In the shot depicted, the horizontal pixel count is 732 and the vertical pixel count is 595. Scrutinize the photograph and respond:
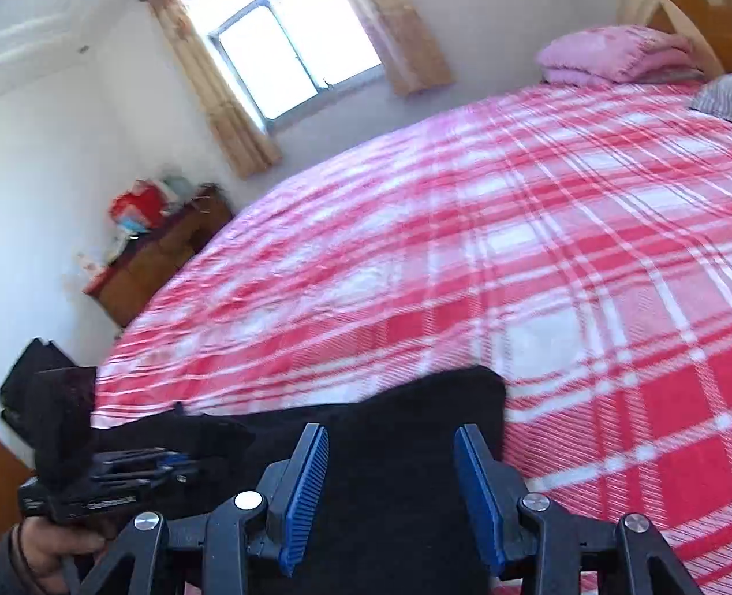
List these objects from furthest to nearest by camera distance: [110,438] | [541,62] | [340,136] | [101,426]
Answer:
1. [340,136]
2. [541,62]
3. [101,426]
4. [110,438]

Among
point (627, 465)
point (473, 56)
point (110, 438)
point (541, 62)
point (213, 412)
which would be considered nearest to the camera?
point (627, 465)

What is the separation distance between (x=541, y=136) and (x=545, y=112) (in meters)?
0.225

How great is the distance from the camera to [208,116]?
2.160 m

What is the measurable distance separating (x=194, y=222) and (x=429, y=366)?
8.336ft

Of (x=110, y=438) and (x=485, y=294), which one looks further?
(x=110, y=438)

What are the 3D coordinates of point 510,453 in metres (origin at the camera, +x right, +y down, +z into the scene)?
(0.065, 0.070, 0.141)

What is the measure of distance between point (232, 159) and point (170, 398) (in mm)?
2361

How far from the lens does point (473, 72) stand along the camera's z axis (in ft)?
5.859

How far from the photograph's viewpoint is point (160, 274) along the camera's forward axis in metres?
1.952

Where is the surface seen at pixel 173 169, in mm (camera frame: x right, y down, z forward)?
(-1640, -1129, 2572)

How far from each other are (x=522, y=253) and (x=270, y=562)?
28.4 centimetres

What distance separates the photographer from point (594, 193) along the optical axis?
31.1 cm

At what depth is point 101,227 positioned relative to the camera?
6.838 ft

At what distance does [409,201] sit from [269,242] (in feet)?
1.143

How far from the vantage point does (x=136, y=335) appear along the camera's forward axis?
0.715m

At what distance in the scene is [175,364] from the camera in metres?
0.478

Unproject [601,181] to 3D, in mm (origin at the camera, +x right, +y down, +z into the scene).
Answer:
(266, -143, 328)

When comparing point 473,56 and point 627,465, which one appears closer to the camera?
point 627,465

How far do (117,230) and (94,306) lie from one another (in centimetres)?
62.2

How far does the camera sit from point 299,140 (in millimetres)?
2320

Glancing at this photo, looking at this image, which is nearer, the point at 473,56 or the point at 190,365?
the point at 190,365

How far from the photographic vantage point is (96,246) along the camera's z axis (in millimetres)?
2016
